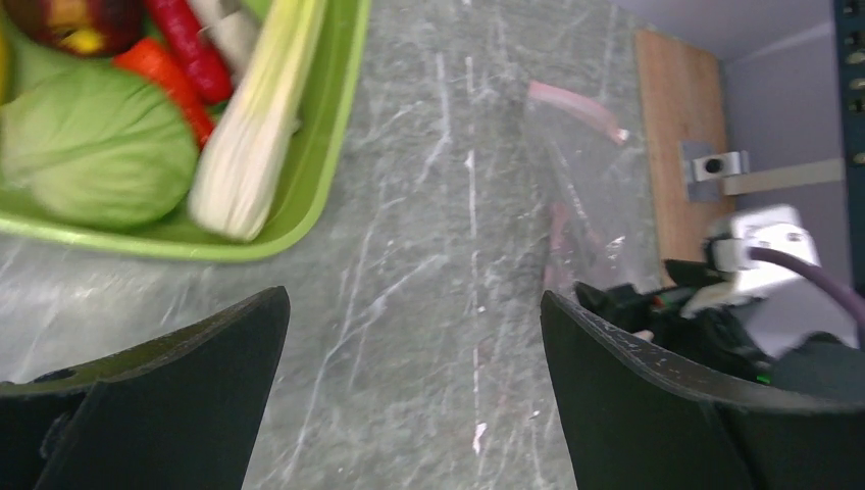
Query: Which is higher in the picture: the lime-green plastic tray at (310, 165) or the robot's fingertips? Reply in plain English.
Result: The lime-green plastic tray at (310, 165) is higher in the picture.
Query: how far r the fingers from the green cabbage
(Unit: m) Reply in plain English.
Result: The gap is 0.224 metres.
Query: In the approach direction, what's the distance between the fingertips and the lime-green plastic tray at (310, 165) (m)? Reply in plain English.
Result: About 0.187 metres along the axis.
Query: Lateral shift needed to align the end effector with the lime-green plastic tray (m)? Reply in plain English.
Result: Approximately 0.091 metres left.
